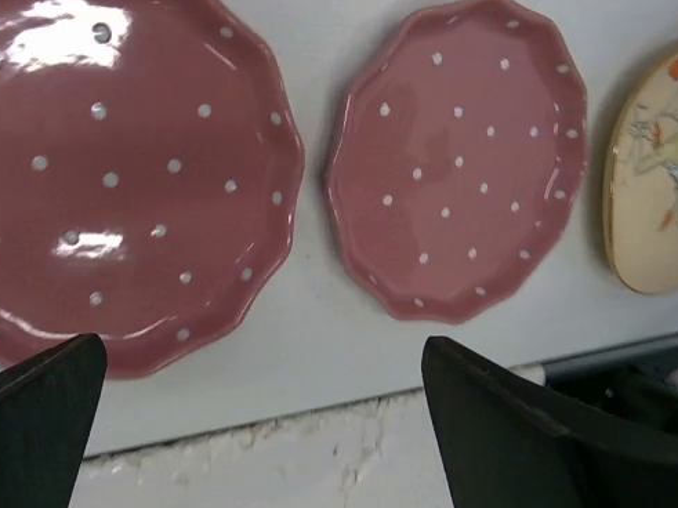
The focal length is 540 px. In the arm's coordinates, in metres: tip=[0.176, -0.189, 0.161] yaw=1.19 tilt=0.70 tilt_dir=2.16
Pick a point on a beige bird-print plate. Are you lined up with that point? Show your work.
Beige bird-print plate: pixel (667, 173)
Spot straight below the gripper: (152, 238)
Error right in the image ≈ 0.397 m
Error up in the image ≈ 0.014 m
Image right, in the arm's axes = (cos(yaw), sin(yaw)) = (cos(1.19), sin(1.19)) = (0.372, 0.928)
Image up, in the arm's axes = (-sin(yaw), cos(yaw)) = (-0.928, 0.372)
Move = error right · image right + error up · image up = 0.397 · (0.372, 0.928) + 0.014 · (-0.928, 0.372) = (0.135, 0.374) m
New position = tip + move = (0.176, -0.189) + (0.135, 0.374) = (0.311, 0.185) m
Distance to move = √(0.135² + 0.374²) = 0.398 m
Lined up (within 0.02 m)? 0.398 ≥ 0.02, so no
